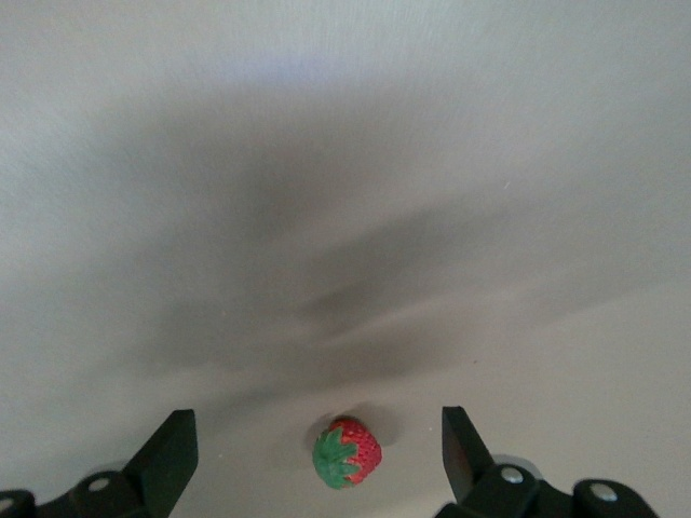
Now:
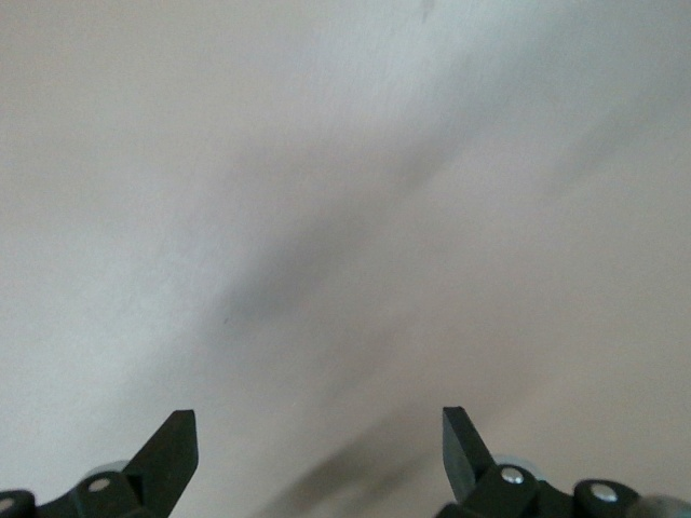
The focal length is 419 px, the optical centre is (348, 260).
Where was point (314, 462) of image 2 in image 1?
out of view
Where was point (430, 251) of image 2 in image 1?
out of view
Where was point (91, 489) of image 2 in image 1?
on the gripper
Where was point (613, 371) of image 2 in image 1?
[80, 456]
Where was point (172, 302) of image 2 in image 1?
out of view
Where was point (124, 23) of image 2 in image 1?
out of view
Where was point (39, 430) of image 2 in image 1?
out of view
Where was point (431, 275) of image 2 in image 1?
out of view
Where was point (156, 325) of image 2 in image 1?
out of view
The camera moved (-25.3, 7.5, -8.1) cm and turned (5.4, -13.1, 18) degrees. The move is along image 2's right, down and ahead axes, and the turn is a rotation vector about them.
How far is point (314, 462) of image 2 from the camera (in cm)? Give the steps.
In image 1: out of view, so can't triangulate
Estimated depth ≈ 36.0 cm
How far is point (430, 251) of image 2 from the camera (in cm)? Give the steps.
In image 1: out of view, so can't triangulate
Estimated depth ≈ 29.0 cm
